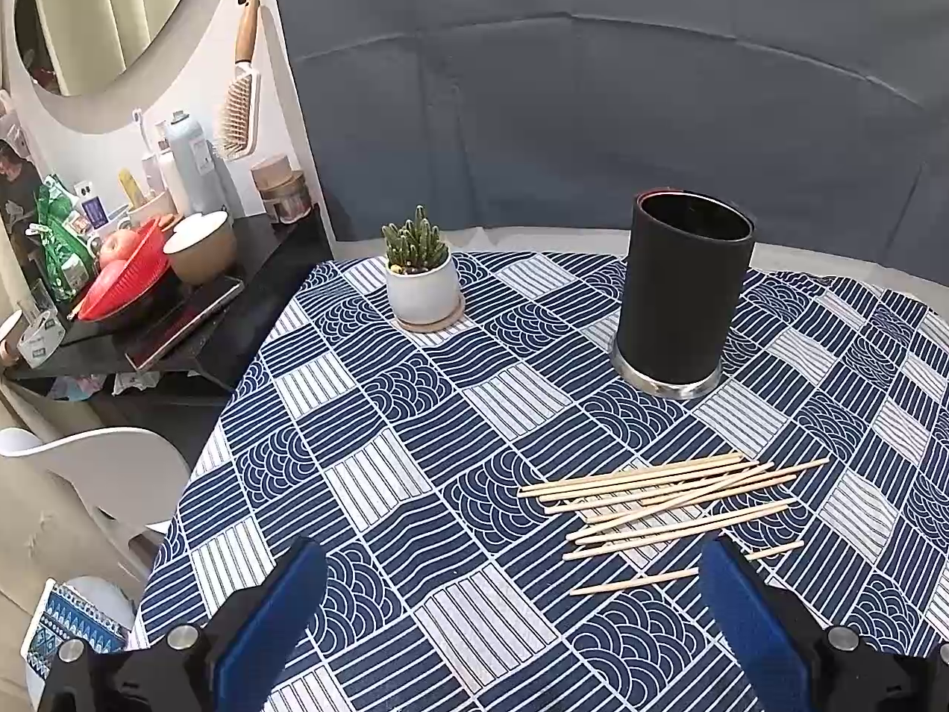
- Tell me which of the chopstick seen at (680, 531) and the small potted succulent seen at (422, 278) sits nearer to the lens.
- the chopstick
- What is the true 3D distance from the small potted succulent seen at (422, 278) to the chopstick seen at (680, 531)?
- approx. 13.0 inches
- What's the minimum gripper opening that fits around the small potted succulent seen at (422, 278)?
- approx. 2.7 inches
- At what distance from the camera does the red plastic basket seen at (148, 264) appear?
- approx. 16.9 inches
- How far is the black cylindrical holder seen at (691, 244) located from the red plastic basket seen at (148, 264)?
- approx. 24.2 inches
